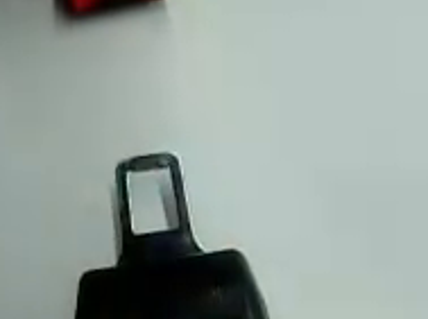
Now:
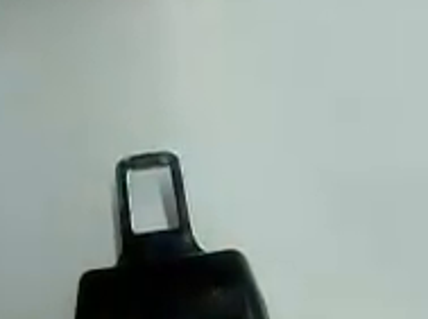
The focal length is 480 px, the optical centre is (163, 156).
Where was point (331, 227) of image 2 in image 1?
out of view
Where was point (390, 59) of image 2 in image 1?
[420, 120]
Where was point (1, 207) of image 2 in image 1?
out of view
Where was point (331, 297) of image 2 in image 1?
out of view
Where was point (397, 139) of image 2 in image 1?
out of view
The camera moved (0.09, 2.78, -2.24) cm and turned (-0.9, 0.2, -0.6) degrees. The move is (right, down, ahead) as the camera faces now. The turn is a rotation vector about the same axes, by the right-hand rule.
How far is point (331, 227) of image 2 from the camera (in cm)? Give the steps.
In image 1: out of view, so can't triangulate
Depth: about 15.4 cm
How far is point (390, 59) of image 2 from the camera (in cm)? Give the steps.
In image 1: (420, 120)
Lens distortion: too large to triangulate
Depth: about 20.1 cm
